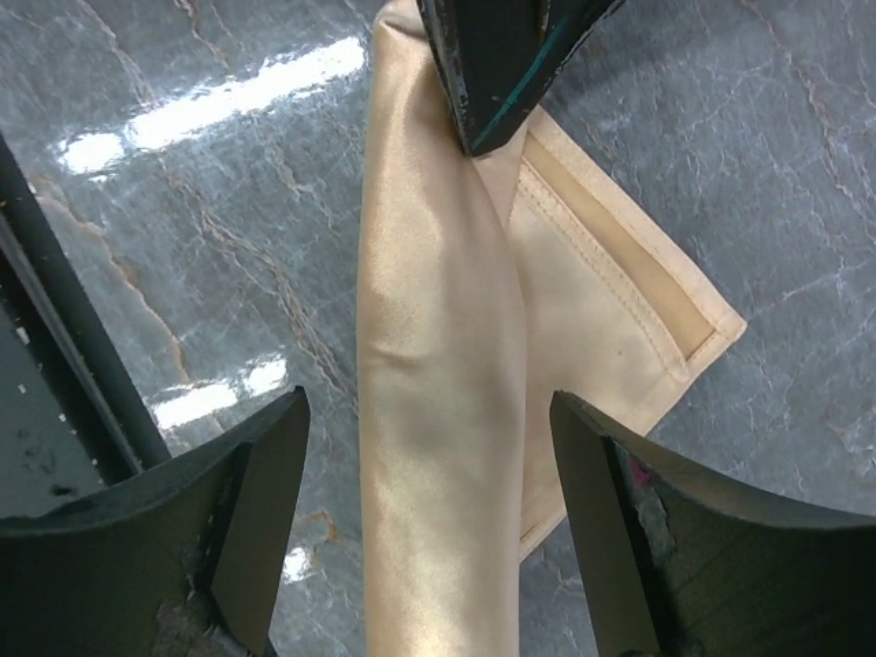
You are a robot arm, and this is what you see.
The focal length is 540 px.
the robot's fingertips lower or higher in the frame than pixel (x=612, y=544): higher
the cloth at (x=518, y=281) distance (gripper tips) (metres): 0.05
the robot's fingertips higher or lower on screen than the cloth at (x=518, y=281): lower
